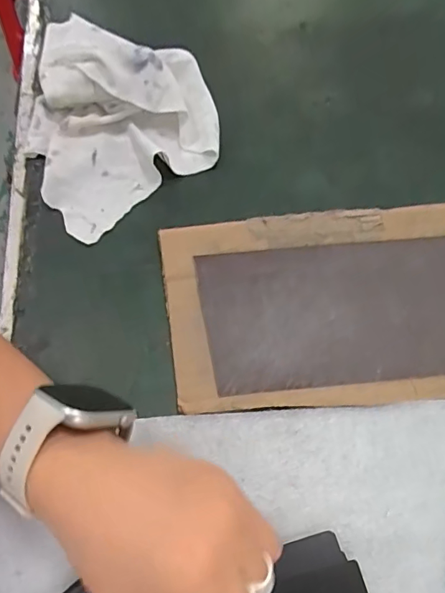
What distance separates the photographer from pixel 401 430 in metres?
0.283

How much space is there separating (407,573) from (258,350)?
157 millimetres

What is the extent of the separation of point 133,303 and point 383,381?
16.9cm

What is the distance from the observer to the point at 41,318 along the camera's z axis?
1.035ft

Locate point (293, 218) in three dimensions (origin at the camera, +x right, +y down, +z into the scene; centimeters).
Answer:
(4.7, -4.7, 34.6)

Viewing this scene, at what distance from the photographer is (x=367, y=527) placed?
10.04 inches

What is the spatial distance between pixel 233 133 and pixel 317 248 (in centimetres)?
11.1

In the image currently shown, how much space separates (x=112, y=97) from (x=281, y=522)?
0.311m

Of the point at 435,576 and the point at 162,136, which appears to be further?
the point at 162,136

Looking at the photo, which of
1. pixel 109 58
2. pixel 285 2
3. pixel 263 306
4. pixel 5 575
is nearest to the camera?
pixel 5 575

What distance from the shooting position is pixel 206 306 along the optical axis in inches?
12.35

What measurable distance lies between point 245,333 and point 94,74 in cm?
21.3

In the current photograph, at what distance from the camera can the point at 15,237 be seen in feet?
1.131

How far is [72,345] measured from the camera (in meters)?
0.307

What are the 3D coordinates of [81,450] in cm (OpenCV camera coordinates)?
(-6.4, 7.1, 20.2)

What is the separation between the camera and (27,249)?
1.105 ft

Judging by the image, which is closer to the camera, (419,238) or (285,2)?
(419,238)

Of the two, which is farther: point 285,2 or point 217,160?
point 285,2

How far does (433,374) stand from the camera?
0.298 metres

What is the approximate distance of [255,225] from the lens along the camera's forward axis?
0.342 meters

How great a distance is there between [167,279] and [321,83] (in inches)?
7.80

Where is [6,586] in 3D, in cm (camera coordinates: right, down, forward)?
(-12.2, 16.3, 23.1)

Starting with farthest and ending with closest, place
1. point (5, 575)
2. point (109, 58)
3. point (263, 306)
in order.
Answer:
point (109, 58) > point (263, 306) > point (5, 575)
